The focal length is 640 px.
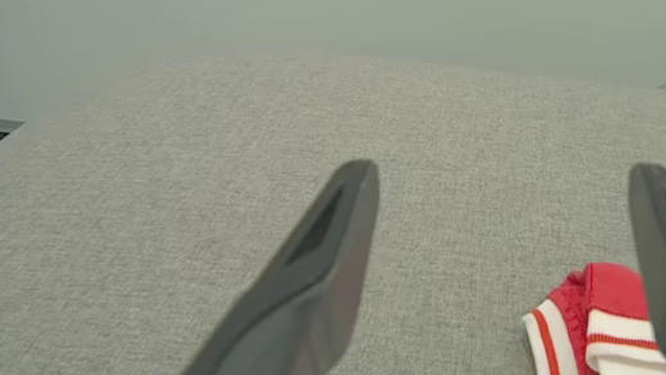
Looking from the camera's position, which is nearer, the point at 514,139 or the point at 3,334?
the point at 3,334

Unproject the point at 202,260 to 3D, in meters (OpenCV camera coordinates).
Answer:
(-0.052, 0.030, 0.286)

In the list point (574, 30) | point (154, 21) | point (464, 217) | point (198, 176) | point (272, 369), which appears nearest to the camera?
point (272, 369)

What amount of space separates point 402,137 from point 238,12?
0.510 meters

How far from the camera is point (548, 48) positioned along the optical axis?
70.8cm

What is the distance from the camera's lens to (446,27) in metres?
0.732

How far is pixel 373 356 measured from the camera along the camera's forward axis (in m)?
0.234

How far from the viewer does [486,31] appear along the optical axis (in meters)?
0.718

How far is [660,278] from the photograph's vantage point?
3.10 inches

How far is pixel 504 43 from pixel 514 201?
1.566ft

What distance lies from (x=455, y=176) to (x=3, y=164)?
246 millimetres

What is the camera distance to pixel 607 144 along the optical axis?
33.4 centimetres

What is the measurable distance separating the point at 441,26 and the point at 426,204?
0.485 metres

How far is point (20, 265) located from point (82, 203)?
0.141 ft

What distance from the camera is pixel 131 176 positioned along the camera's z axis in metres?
0.346

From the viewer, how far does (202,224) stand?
30.5cm

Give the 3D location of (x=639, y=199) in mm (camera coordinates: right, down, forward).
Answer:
(47, 2, 90)

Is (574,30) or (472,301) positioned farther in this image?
(574,30)

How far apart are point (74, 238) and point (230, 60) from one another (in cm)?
20.0

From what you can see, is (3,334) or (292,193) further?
(292,193)

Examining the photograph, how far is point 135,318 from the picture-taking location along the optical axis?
0.264 metres

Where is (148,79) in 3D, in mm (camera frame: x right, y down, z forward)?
(-119, -73, 454)

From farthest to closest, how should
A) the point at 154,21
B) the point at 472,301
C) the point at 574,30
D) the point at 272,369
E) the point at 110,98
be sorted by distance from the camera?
the point at 154,21 > the point at 574,30 > the point at 110,98 > the point at 472,301 > the point at 272,369
